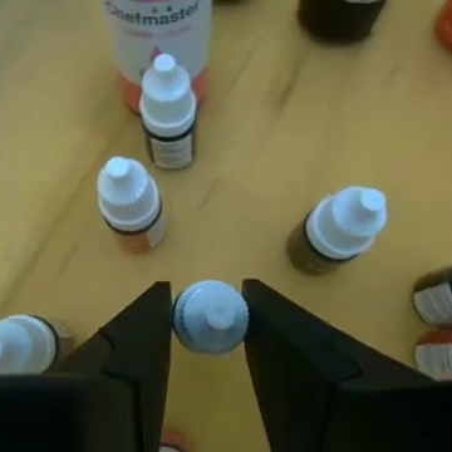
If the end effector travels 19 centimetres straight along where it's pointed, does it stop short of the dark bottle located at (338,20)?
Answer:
No.
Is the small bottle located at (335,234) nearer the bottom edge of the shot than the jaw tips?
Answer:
No.
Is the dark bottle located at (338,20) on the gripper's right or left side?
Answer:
Right.
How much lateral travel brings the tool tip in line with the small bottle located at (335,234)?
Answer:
3.1 centimetres right.
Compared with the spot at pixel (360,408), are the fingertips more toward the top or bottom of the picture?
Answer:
Top.
